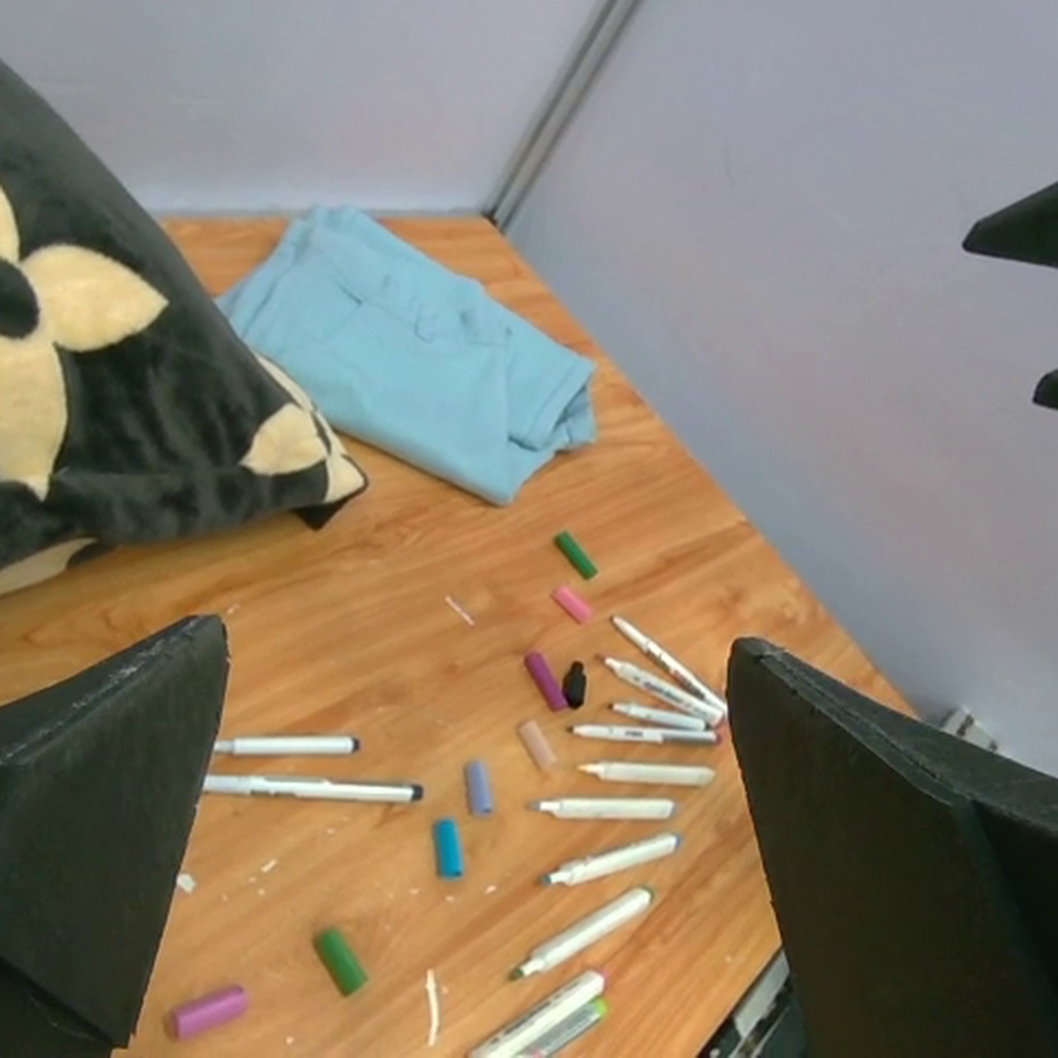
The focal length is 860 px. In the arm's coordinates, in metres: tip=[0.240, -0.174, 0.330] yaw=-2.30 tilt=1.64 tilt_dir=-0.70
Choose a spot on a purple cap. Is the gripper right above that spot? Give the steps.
Purple cap: pixel (190, 1019)
Where the gripper would land: (142, 1055)
Gap right in the image ≈ 0.015 m
Gap up in the image ≈ 0.013 m
Image right, in the arm's axes = (cos(yaw), sin(yaw)) = (cos(-2.30), sin(-2.30)) = (-0.666, -0.746)
Image up, in the arm's axes = (-sin(yaw), cos(yaw)) = (0.746, -0.666)
Move = gap right * image right + gap up * image up = 0.015 * (-0.666, -0.746) + 0.013 * (0.746, -0.666) = (0.000, -0.020) m
Target = tip + move = (0.240, -0.174) + (0.000, -0.020) = (0.240, -0.194) m
Length of the move = sqrt(0.000^2 + (-0.020)^2) = 0.02000 m
Lined up (within 0.02 m)? 0.02000 >= 0.02, so no
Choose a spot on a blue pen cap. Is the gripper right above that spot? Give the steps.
Blue pen cap: pixel (446, 832)
Where the gripper would land: (142, 1055)
Gap right in the image ≈ 0.130 m
Gap up in the image ≈ 0.125 m
Image right, in the arm's axes = (cos(yaw), sin(yaw)) = (cos(-2.30), sin(-2.30)) = (-0.666, -0.746)
Image up, in the arm's axes = (-sin(yaw), cos(yaw)) = (0.746, -0.666)
Move = gap right * image right + gap up * image up = 0.130 * (-0.666, -0.746) + 0.125 * (0.746, -0.666) = (0.007, -0.180) m
Target = tip + move = (0.240, -0.174) + (0.007, -0.180) = (0.247, -0.354) m
Length of the move = sqrt(0.007^2 + (-0.180)^2) = 0.180 m
Lined up (within 0.02 m)? 0.180 >= 0.02, so no
